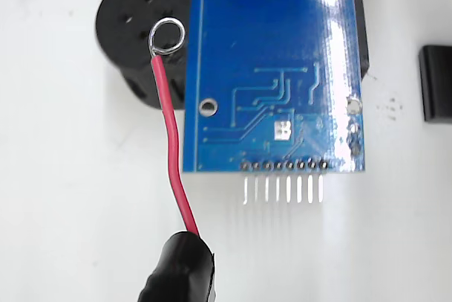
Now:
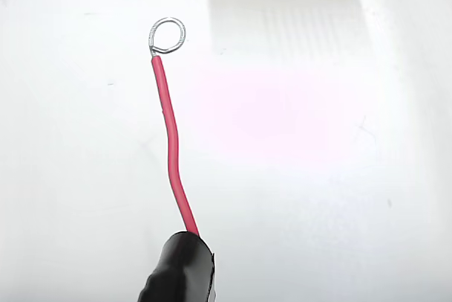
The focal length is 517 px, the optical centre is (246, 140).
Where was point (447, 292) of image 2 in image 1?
out of view
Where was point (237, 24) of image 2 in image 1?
[200, 215]
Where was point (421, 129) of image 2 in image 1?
out of view
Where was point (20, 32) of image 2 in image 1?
[12, 194]
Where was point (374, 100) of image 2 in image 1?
[313, 297]
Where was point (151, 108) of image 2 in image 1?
[129, 292]
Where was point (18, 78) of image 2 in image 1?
[18, 244]
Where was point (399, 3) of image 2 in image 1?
[360, 189]
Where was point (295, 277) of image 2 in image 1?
out of view
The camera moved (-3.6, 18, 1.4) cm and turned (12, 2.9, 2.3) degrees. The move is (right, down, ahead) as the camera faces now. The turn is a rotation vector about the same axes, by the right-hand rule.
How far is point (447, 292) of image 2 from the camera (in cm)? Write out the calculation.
In image 1: out of view, so can't triangulate
Depth ≈ 22.1 cm
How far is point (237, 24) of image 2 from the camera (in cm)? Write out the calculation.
In image 1: (200, 215)
Lens distortion: small
With the camera's turn undone = (200, 215) rotated by (-12, -2.9, -2.3) degrees = (176, 334)
Disparity in y = 334 − 24 = 310 px
Pixels from centre = 334 − 140 = 194 px
Depth = (focal length × move down − pixels from centre × move ahead) / disparity = (517 × 18 − 194 × 1.4) / 310 = (9306 − 271.6) / 310 = 9034.4 / 310 = 29.1 cm
